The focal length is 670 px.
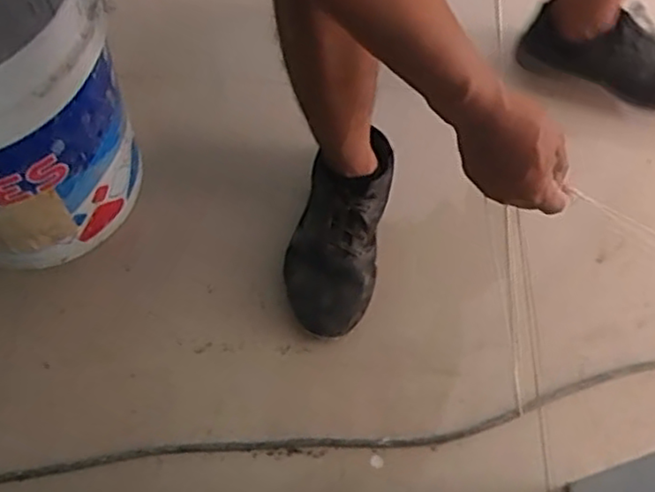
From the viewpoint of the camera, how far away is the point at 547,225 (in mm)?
824

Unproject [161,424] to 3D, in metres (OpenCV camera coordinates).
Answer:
(-0.178, 0.188, 0.715)

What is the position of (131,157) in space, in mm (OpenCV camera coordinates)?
(-242, -109, 806)

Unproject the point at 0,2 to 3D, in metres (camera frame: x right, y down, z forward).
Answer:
(-0.359, -0.267, 0.704)

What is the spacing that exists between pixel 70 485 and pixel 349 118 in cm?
46.6

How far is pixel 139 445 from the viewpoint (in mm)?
706

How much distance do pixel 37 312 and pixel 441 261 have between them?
0.876m

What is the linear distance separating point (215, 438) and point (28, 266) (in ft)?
0.992

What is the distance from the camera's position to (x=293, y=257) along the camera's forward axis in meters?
0.777

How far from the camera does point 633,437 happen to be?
2.453ft

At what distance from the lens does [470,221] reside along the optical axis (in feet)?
4.713

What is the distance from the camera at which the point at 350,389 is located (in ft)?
2.475

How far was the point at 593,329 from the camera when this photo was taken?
0.789 m

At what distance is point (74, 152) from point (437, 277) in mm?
917

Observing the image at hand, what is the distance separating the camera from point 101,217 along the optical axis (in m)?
0.780

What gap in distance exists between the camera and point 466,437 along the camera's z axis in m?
0.728

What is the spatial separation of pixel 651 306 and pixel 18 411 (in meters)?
0.727

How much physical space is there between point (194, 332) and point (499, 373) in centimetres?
34.7
